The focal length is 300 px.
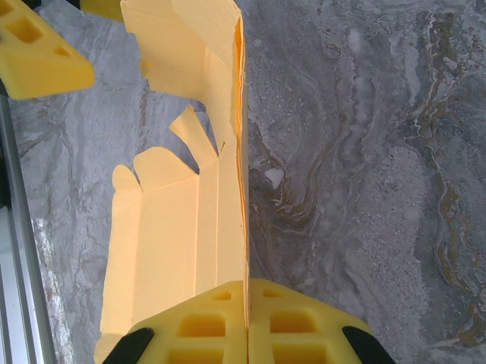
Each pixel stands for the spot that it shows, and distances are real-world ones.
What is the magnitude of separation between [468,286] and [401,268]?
1.86 inches

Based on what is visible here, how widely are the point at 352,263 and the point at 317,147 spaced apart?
0.12 m

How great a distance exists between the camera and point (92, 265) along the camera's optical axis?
328mm

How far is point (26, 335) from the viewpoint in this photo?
316 millimetres

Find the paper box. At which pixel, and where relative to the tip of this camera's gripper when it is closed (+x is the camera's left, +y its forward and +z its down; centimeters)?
(174, 219), offset (6.0, 15.8, -0.3)

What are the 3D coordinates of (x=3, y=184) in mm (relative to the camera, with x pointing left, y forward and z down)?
(331, 403, 2)

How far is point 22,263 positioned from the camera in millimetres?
349

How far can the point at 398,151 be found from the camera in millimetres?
275

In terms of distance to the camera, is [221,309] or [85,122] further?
[85,122]

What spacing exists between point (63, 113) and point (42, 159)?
72mm

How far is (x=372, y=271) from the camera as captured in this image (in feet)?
0.82

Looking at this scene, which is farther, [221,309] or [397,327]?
[397,327]

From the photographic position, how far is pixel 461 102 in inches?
10.76

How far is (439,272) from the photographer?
9.24 inches

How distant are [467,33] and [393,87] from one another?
0.292 ft

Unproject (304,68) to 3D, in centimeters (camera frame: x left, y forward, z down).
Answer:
(-6.8, 33.4, -13.0)

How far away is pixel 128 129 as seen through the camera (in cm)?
37.9

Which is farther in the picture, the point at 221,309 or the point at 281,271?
the point at 281,271
